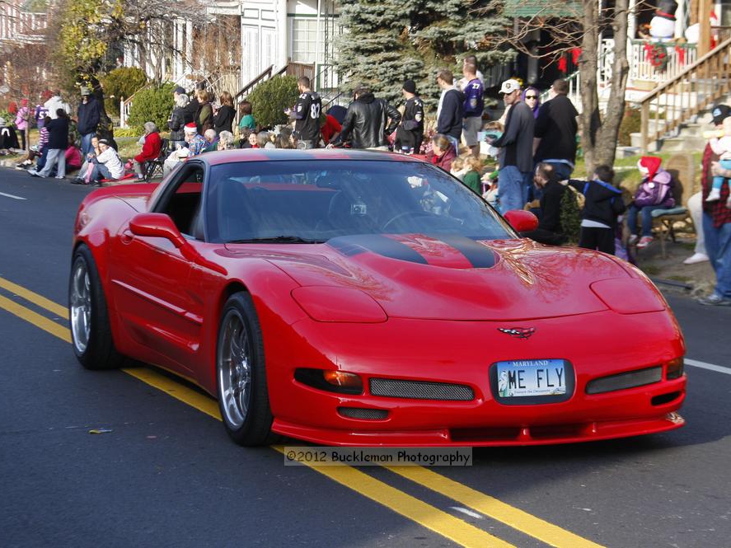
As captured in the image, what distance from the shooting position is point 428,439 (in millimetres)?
5267

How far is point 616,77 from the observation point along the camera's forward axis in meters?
15.4

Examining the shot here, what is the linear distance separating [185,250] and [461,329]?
6.17 feet

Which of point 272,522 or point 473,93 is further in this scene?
point 473,93

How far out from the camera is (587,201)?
40.8ft

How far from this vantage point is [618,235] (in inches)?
527

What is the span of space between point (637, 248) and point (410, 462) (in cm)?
942

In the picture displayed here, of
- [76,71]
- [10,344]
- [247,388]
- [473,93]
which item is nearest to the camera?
[247,388]

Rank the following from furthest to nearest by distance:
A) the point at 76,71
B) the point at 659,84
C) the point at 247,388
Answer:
the point at 76,71 > the point at 659,84 > the point at 247,388

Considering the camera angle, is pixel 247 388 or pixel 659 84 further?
pixel 659 84

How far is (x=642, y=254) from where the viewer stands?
14537 mm

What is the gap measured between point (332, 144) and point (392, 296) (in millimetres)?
15439

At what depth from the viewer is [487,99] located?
29.0 m

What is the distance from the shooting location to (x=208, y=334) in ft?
20.3

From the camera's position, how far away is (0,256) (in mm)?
13330

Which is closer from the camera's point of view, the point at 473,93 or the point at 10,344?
the point at 10,344

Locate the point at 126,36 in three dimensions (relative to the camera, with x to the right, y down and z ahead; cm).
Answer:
(-801, -796, 4146)

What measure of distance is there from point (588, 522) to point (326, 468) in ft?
4.16

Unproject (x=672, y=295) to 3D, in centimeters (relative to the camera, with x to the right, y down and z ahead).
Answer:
(311, 22, 1248)

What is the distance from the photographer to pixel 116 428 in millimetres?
6291

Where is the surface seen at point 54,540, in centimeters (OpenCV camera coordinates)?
(-116, 100, 461)

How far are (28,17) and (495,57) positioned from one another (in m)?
42.7

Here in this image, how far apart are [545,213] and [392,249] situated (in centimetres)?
752
